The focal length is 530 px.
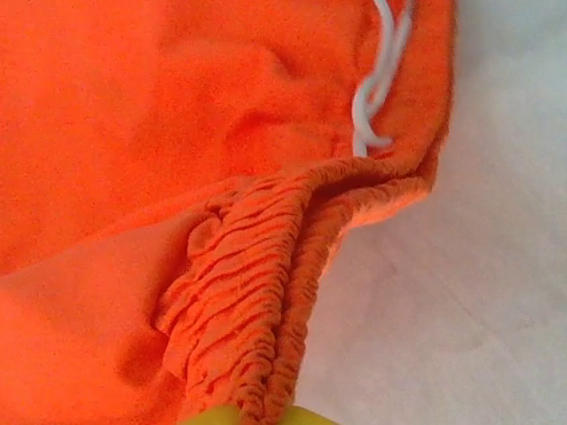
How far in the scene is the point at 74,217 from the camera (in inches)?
15.58

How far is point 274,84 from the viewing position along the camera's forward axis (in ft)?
0.960

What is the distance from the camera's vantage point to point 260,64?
298 mm

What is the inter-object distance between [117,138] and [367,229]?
0.611ft

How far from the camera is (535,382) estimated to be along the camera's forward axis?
247mm

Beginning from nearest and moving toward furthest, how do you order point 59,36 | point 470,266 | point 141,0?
point 470,266
point 141,0
point 59,36

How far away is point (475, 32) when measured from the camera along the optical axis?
10.13 inches

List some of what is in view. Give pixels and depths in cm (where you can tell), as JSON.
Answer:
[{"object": "white drawstring", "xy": [387, 60], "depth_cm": 26.5}, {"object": "gathered elastic waistband", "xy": [246, 305]}]

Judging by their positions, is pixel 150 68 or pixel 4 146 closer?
pixel 150 68

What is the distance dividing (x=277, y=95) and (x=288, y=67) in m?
0.018

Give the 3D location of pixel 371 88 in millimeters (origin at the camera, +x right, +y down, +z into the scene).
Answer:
(43, -61, 265)

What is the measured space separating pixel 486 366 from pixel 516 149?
0.345ft

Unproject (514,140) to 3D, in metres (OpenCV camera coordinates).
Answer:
(0.106, -0.033, 0.249)

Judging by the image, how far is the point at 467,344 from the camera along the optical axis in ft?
0.861

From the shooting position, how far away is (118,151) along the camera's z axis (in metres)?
0.362

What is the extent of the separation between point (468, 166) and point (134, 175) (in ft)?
0.710

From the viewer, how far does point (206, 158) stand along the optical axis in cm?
33.1

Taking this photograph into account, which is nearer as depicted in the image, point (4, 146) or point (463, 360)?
point (463, 360)
